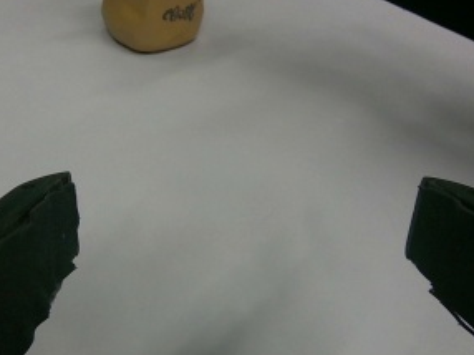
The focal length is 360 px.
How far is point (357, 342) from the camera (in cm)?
16.2
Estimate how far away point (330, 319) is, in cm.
16.7
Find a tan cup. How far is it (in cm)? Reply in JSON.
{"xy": [153, 7], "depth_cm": 26.2}
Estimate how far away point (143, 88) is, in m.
0.26
